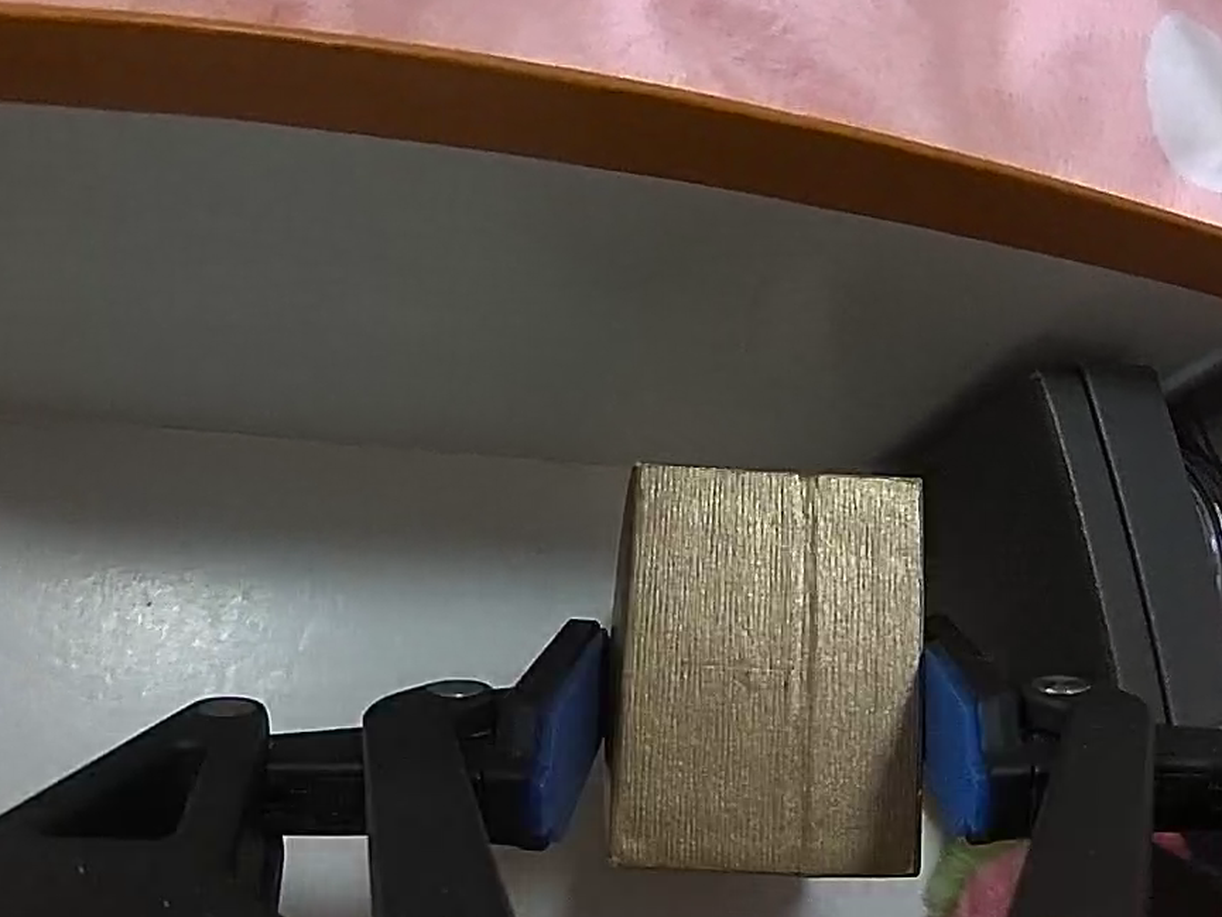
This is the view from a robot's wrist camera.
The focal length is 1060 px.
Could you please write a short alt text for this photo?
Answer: A robotic gripper holds a ribbed box next to a dark object, in front of a pale panel.
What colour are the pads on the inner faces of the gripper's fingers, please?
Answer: Blue
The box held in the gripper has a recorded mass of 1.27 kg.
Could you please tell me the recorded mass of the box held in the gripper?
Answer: The recorded mass of the box is 1.27 kg.
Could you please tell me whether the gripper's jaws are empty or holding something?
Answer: The jaws are holding a box between them.
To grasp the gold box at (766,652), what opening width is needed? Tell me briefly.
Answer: The gold box at (766,652) has a width of 4.0 centimetres.
